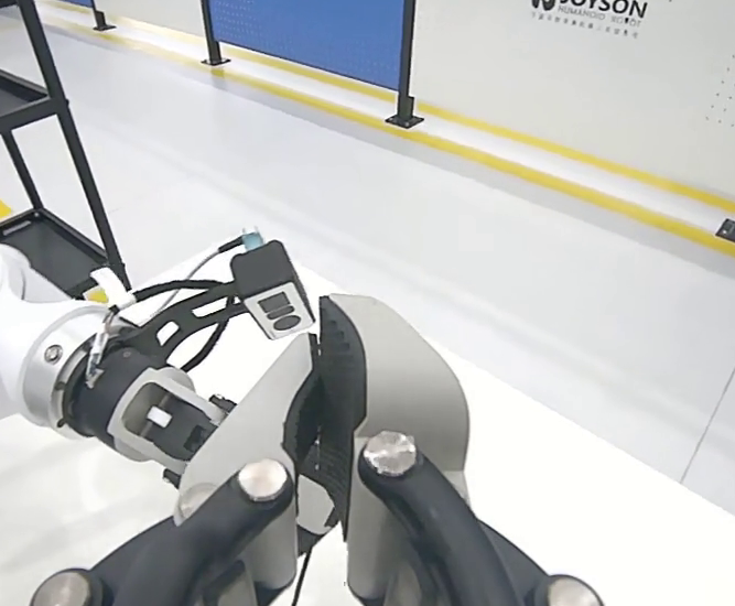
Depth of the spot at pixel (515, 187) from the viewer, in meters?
Approx. 1.88 meters

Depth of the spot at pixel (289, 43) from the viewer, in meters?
Approx. 2.32 meters

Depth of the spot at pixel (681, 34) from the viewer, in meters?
Approx. 1.53 meters

